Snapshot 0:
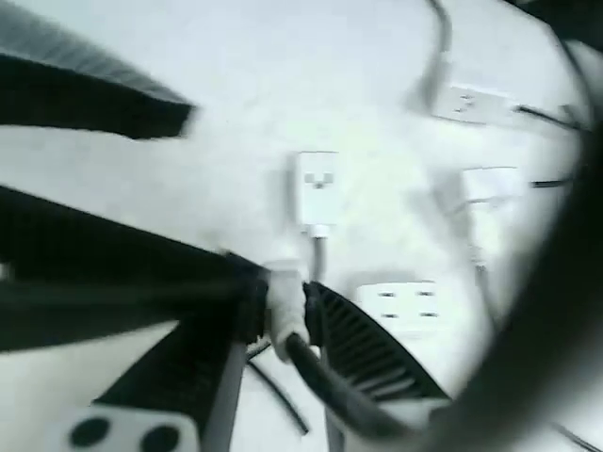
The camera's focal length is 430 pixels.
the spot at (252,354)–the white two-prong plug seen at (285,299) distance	122 millimetres.
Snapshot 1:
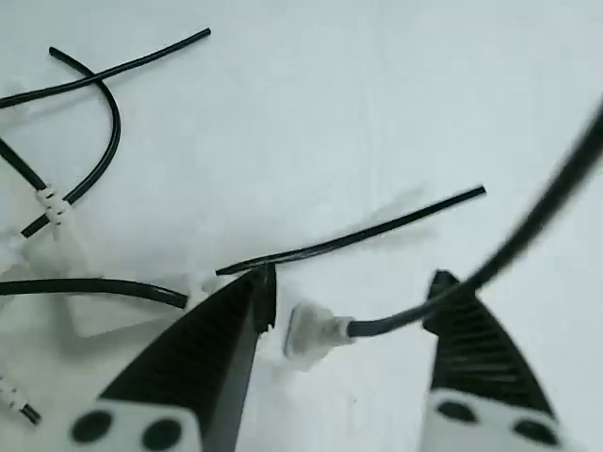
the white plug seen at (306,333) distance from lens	191 millimetres.
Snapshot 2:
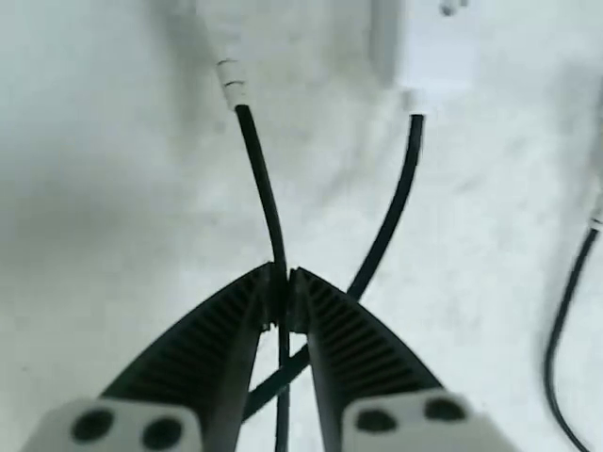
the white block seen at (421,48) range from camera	149 millimetres.
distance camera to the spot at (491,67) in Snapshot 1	245 millimetres.
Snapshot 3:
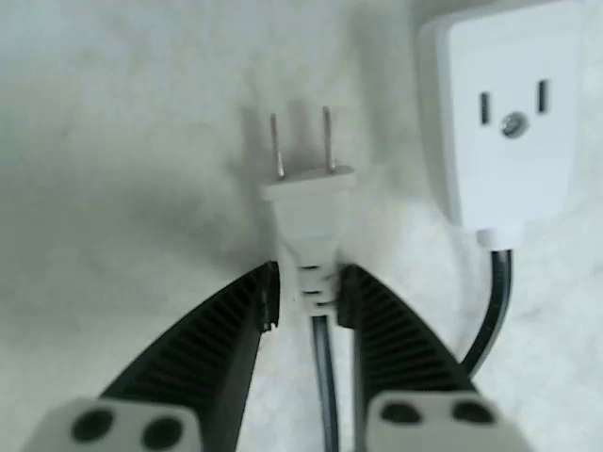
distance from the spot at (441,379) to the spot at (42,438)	71 millimetres.
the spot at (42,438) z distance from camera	67 millimetres.
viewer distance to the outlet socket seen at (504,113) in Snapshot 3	101 millimetres.
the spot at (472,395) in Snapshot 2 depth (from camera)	192 millimetres.
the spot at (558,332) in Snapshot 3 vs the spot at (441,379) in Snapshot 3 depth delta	53 millimetres.
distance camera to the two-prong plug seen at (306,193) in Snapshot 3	116 millimetres.
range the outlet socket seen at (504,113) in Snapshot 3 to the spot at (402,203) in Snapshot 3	36 millimetres.
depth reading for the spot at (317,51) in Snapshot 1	242 millimetres.
